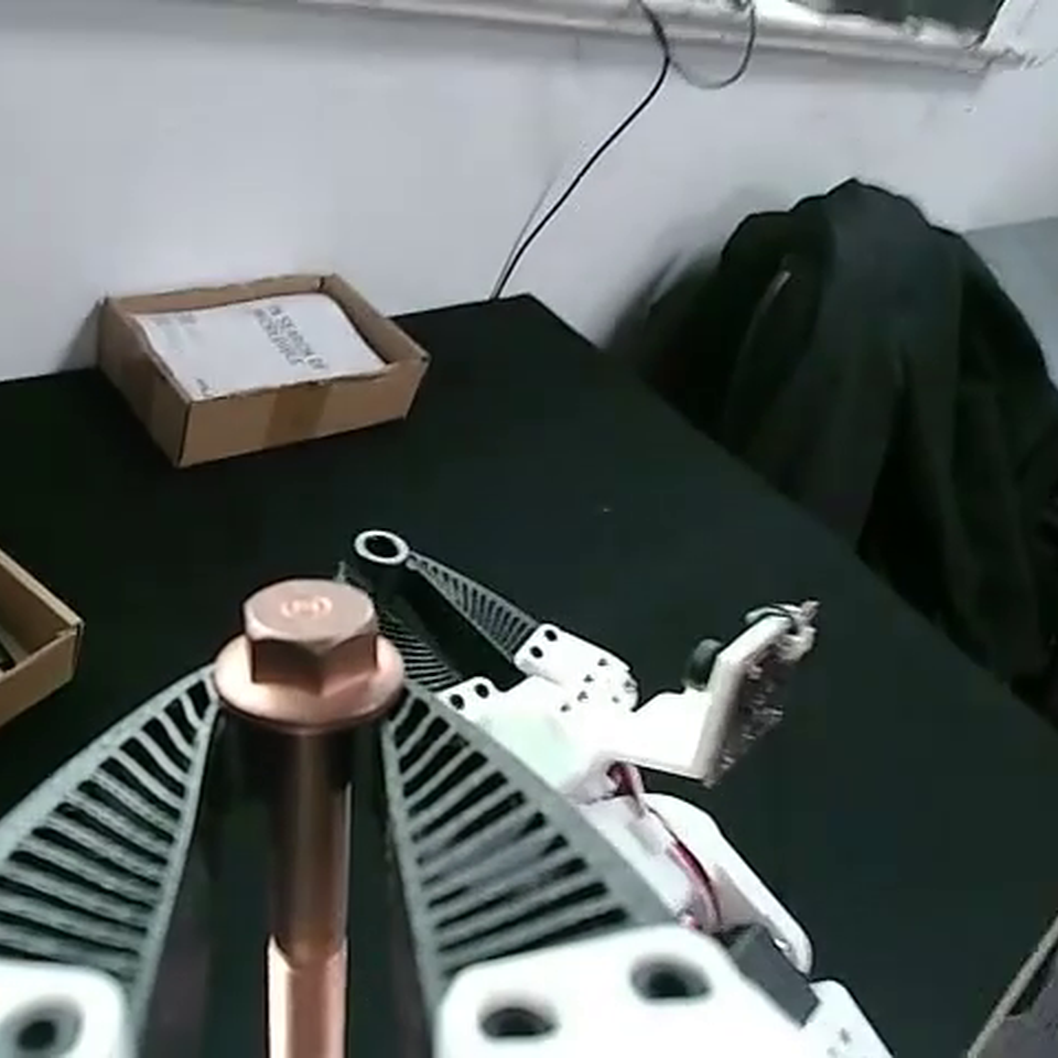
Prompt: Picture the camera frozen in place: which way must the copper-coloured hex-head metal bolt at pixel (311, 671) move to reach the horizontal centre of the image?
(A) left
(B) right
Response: B

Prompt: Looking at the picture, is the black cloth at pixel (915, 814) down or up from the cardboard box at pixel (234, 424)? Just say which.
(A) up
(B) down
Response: B

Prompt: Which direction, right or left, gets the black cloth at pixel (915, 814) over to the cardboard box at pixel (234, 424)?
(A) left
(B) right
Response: A

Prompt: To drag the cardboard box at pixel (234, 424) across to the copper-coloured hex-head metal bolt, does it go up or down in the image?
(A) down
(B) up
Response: A

